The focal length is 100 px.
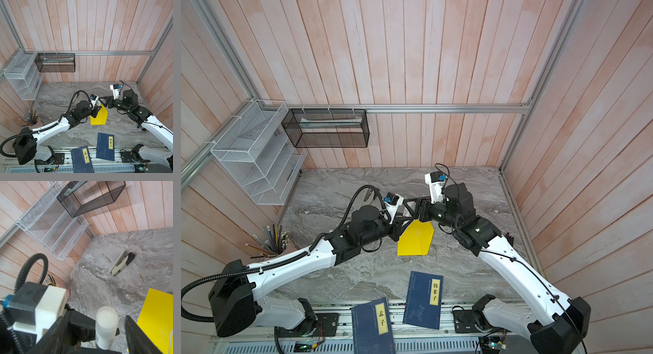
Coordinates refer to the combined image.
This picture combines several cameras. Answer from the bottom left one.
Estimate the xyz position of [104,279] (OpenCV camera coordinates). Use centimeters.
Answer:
(10.3, 6.3, 52.5)

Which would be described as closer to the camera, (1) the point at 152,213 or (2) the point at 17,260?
(1) the point at 152,213

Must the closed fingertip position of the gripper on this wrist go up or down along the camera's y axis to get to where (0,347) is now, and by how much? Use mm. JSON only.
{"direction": "down", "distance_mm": 51}

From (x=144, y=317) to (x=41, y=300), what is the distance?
360mm

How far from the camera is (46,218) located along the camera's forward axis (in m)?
0.672

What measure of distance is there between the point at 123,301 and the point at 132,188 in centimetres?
48.6

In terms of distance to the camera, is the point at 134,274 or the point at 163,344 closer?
the point at 163,344

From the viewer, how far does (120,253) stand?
555 mm

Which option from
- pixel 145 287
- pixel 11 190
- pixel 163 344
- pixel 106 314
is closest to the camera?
pixel 106 314

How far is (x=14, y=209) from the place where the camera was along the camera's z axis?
57.9 centimetres

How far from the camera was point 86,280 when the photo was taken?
614 mm

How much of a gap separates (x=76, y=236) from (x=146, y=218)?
44.8 centimetres

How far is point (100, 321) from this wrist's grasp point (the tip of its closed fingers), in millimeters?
16

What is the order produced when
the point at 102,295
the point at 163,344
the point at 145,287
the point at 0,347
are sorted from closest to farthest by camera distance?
the point at 0,347 < the point at 163,344 < the point at 145,287 < the point at 102,295

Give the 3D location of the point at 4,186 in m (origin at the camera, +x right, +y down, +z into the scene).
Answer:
(-0.432, -0.406, 0.543)

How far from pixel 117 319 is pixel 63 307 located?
6.2cm

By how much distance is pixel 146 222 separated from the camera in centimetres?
50.9

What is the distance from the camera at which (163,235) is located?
1.436 feet

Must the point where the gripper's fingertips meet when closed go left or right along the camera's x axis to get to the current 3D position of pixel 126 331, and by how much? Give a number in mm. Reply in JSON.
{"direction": "right", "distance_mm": 31}

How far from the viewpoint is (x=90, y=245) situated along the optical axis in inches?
32.38

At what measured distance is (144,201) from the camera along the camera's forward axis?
438 millimetres

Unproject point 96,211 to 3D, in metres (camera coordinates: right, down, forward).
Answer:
(0.074, -0.367, 0.664)

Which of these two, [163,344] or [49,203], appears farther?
[49,203]

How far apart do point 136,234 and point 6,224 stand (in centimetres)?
74.3

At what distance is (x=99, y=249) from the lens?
0.706 metres

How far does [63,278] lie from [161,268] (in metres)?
0.664

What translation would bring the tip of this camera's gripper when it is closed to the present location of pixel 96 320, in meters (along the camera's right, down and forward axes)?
(0.005, 0.008, 0.017)
